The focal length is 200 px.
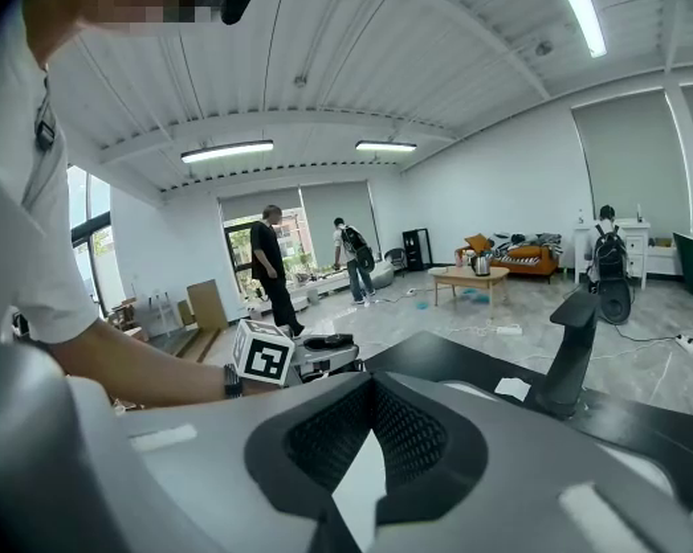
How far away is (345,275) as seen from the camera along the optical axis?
4.819 m

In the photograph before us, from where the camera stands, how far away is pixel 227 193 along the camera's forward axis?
12.668 ft

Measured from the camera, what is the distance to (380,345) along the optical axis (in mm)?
1984

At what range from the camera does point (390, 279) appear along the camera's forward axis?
4232 mm

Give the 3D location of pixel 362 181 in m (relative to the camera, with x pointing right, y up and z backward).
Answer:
(0.369, 2.459, -4.887)

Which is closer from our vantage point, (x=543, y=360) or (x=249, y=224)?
(x=543, y=360)

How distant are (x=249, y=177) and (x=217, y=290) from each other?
2412 mm

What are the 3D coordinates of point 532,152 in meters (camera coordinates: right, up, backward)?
(2.956, 2.071, -2.109)

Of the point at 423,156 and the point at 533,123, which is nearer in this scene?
the point at 533,123

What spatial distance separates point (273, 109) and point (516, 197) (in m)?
4.020

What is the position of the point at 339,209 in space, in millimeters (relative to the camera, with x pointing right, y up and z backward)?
(-184, 1640, -4790)

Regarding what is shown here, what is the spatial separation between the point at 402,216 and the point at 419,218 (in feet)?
1.600

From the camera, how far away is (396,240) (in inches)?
203.72

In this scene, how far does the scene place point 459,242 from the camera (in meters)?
4.049

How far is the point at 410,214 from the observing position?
5.186m

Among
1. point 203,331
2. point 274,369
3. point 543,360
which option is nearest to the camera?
point 274,369

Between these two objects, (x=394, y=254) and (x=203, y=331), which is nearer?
(x=203, y=331)

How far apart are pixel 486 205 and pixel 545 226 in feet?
3.921

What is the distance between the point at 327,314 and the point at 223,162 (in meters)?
3.267

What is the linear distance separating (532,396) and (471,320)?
1.986m

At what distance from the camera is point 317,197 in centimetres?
458.7

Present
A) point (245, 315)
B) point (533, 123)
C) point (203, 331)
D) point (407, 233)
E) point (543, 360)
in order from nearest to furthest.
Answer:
point (543, 360)
point (533, 123)
point (203, 331)
point (245, 315)
point (407, 233)

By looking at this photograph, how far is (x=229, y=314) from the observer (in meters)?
4.019
